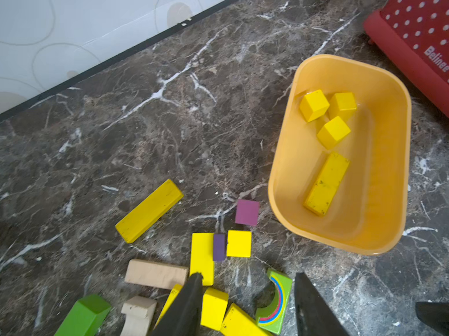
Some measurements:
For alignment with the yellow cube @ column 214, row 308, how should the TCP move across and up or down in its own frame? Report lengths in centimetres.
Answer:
3.9 cm to the left, then 14.7 cm down.
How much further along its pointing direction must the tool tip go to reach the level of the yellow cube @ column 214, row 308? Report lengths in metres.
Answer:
0.075 m.
